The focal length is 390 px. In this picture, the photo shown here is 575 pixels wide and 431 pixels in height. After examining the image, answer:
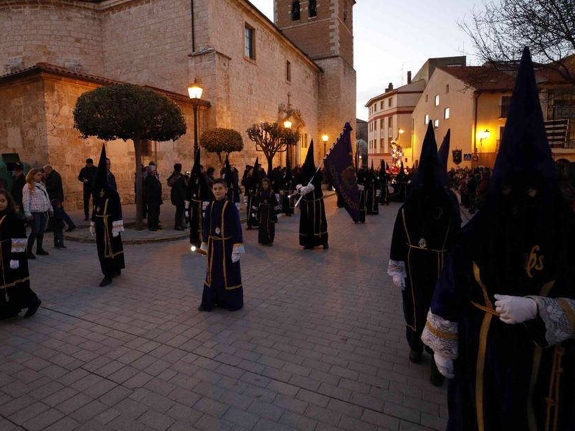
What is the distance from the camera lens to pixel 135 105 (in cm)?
973

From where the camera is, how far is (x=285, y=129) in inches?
782

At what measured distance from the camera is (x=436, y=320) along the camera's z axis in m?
2.28

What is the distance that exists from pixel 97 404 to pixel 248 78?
21.7 m

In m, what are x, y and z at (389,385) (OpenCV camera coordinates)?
(0.84, 1.46, 3.67)

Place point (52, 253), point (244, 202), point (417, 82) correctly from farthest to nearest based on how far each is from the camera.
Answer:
point (417, 82)
point (244, 202)
point (52, 253)

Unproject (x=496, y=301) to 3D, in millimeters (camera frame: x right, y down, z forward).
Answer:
(963, 397, 2076)

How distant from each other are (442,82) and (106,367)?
36755 millimetres

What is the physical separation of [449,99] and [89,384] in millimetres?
34729

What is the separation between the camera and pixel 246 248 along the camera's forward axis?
9.17 metres

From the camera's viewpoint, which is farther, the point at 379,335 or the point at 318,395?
the point at 379,335

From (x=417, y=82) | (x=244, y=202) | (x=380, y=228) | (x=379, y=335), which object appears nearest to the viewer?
(x=379, y=335)

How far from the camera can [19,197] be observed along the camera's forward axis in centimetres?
818

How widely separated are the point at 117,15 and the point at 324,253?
19.0 m

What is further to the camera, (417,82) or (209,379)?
(417,82)

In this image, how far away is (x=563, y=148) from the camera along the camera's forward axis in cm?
2850

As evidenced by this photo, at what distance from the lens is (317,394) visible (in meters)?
3.43

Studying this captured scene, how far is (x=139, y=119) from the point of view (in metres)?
9.86

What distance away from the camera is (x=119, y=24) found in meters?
19.5

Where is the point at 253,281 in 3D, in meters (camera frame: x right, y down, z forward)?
(-0.63, 1.09, 6.56)

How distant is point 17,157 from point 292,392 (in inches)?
580

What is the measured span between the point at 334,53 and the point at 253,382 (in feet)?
115
